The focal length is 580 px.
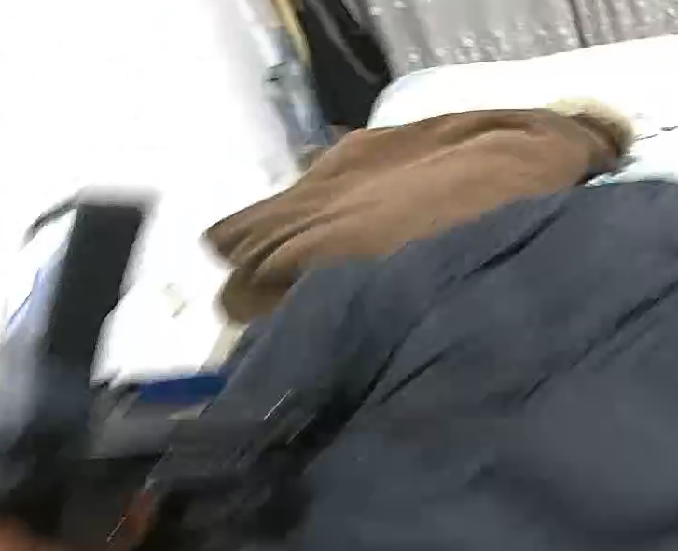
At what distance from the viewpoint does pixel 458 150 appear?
57.3 cm

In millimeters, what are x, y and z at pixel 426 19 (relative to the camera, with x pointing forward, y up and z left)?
(2198, 1088, -300)

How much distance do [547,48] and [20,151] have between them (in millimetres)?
1970

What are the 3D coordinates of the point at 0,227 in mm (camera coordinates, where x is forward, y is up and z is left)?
(996, 140, 679)

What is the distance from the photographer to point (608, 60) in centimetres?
112.3

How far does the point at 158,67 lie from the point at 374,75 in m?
0.917

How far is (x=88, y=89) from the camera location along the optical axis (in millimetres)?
1313

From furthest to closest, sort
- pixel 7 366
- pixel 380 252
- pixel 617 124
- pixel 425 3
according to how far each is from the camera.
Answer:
pixel 425 3, pixel 617 124, pixel 380 252, pixel 7 366

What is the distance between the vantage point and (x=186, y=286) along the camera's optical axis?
4.894 feet

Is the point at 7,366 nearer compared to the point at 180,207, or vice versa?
the point at 7,366

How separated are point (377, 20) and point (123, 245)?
230.6cm

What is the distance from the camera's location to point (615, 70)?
1.030 meters

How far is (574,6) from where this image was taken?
204.9 centimetres

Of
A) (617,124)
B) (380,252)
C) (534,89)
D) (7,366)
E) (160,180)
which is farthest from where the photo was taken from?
(160,180)

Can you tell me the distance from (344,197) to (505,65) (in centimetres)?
98.1

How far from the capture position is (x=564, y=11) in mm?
2069

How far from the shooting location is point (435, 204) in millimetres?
489

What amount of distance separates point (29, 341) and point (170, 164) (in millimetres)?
1490

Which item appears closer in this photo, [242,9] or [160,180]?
[160,180]

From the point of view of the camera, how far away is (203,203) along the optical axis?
66.64 inches

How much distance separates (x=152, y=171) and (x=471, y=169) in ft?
3.848

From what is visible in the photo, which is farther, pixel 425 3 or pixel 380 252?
pixel 425 3

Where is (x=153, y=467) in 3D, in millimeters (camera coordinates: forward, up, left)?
(188, -64, 69)
